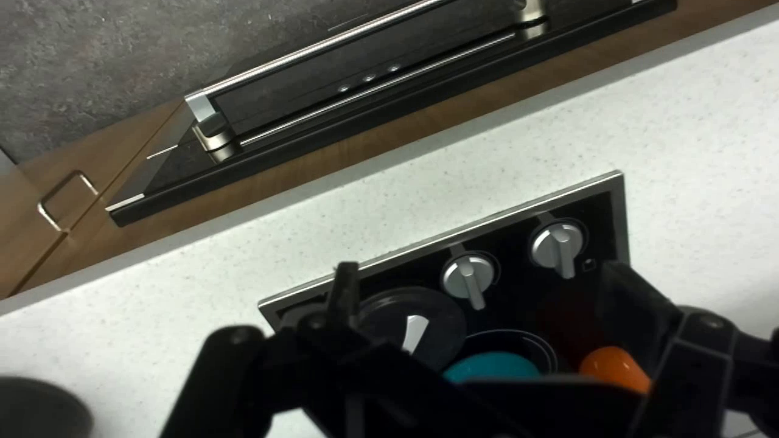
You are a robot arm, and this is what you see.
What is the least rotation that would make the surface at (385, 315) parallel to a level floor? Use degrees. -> roughly 4°
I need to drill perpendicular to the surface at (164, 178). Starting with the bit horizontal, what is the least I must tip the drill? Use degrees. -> roughly 2°
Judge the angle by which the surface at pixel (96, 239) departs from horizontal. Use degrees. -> roughly 89°
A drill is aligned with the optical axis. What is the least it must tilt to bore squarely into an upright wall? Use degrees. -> roughly 58°
